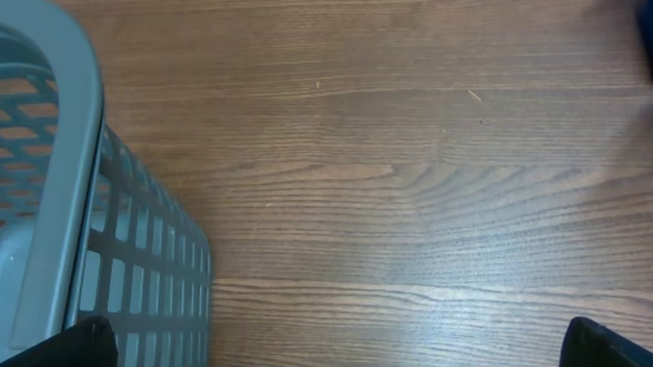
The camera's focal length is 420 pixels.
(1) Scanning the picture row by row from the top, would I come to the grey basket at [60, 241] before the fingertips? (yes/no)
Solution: yes
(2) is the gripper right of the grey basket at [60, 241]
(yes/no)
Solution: yes
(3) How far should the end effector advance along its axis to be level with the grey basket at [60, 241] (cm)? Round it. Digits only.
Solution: 5
